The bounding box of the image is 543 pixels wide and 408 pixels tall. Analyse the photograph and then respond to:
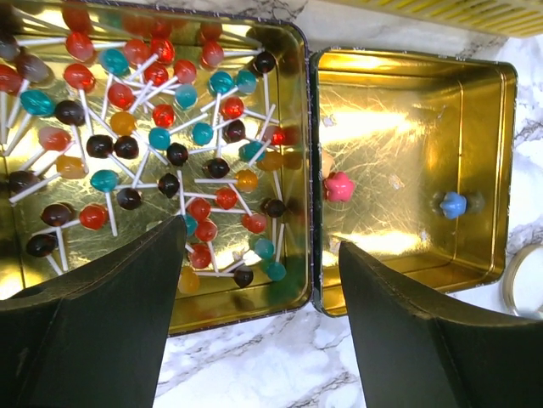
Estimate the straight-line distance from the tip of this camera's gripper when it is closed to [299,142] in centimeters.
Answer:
8.9

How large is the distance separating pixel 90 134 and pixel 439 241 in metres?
0.30

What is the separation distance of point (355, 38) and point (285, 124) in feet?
0.31

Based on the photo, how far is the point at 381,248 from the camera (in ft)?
0.94

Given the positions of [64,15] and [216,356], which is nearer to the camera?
[64,15]

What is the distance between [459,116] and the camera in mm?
293

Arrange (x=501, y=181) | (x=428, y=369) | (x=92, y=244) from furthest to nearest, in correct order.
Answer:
(x=501, y=181), (x=92, y=244), (x=428, y=369)

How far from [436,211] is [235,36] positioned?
225 mm

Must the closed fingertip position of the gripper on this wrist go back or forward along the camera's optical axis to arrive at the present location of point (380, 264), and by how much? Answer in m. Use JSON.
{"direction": "back", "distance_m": 0.037}

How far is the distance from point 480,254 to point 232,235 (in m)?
0.21

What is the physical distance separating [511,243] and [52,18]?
0.43 meters

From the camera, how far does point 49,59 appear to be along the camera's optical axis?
0.19 metres

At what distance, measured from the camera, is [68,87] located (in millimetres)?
199

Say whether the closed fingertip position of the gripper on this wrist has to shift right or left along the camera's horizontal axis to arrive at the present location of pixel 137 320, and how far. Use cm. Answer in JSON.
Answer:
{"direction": "left", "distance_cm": 3.5}

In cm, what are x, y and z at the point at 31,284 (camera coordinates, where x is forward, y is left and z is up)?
(20.4, 15.1, -4.7)

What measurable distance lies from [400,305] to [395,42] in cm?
25.7

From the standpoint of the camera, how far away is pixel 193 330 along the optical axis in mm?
189

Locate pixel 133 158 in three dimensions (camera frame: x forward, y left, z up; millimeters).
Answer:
(214, 91, 32)

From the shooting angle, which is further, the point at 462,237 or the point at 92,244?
the point at 462,237

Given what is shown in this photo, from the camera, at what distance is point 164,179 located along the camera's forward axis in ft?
0.70

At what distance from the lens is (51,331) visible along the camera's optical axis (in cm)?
6.2

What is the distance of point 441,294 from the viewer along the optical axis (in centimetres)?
8.7

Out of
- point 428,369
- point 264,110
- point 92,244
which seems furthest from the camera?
point 264,110

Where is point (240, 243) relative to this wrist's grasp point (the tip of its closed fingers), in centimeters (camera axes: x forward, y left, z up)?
(9.6, 1.8, -0.7)

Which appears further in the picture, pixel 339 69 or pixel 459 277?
pixel 459 277

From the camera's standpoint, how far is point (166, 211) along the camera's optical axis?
0.741 ft

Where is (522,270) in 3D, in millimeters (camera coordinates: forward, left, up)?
(350, -265, -67)
